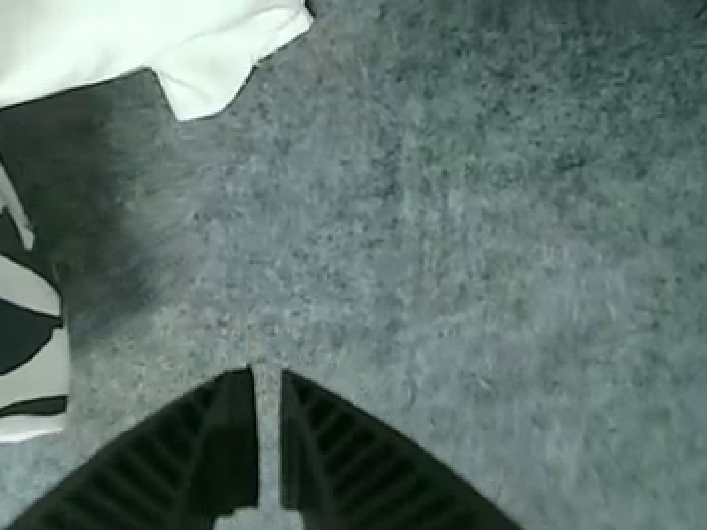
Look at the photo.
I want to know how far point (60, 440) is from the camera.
around 0.247 m
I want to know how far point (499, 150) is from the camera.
around 0.221 m
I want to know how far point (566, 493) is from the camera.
around 0.242 m
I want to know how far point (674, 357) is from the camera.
around 0.232 m
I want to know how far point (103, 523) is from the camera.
around 0.097 m
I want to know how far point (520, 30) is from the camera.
around 0.213 m
